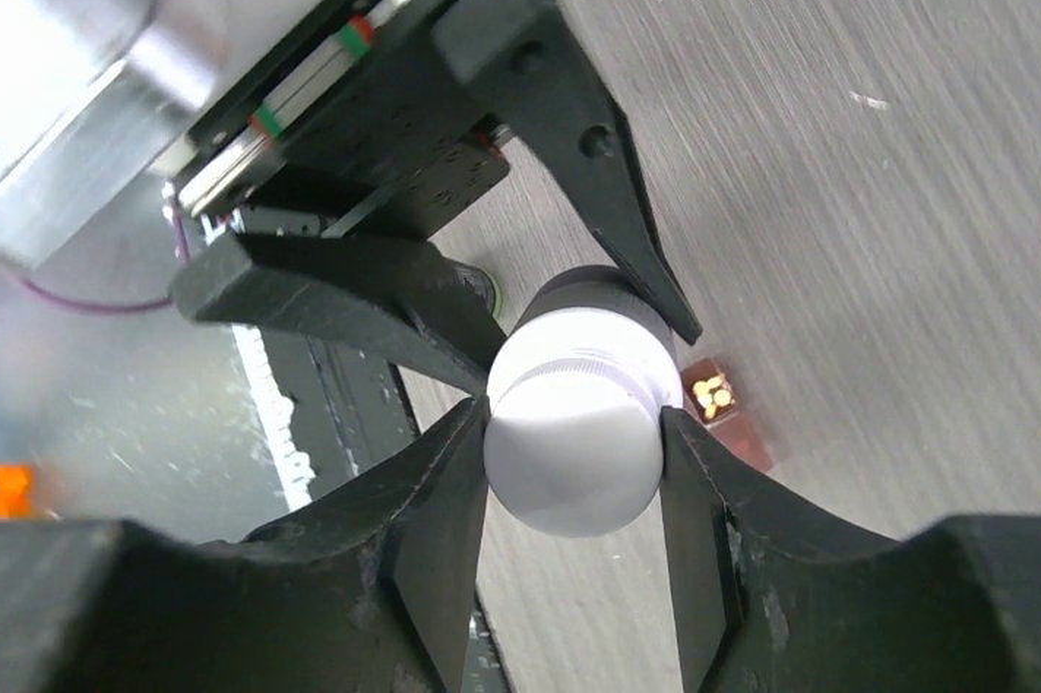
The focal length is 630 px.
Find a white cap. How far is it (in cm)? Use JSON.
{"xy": [582, 386], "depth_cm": 13.0}
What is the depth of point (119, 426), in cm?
56.4
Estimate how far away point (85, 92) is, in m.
0.071
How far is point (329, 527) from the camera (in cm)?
7.6
